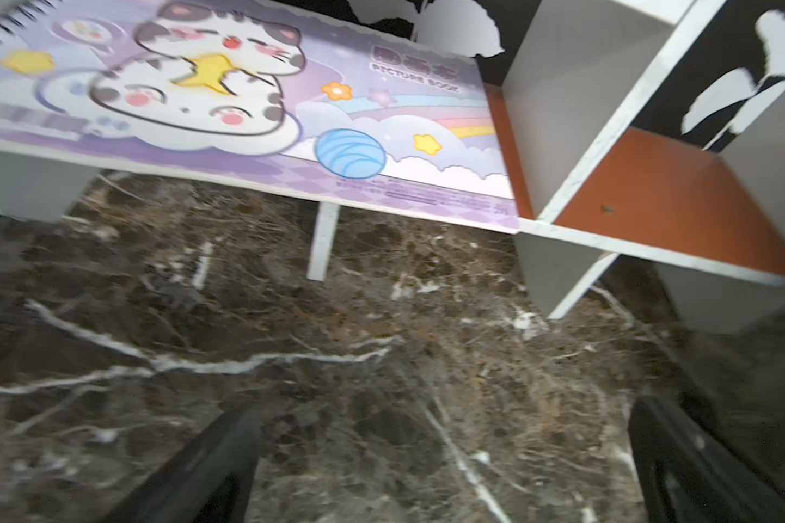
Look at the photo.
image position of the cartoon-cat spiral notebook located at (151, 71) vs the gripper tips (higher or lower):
higher
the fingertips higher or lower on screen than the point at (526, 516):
higher
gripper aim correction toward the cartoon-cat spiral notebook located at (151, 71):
left: 155 millimetres; up: 63 millimetres
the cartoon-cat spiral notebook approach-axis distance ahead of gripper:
150 millimetres
